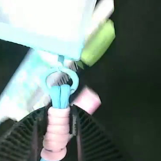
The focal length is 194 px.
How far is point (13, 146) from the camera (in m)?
0.095
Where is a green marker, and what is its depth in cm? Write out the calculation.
Position in the image: (99, 40)
Edge pixels: (83, 63), (113, 23)
Size in pixels = √((113 - 83)² + (63 - 23)²) = 50 px
Real size ≈ 4.5 cm
Depth = focal length · real size / size in pixels = 194 · 4.5 / 50 = 17.5 cm
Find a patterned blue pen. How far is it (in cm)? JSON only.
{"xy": [19, 89], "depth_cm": 18.0}
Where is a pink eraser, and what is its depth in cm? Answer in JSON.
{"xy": [86, 98], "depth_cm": 18.9}
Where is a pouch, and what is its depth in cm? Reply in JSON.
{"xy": [19, 8], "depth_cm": 17.2}
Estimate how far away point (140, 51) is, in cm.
19.0
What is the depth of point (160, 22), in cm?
18.5
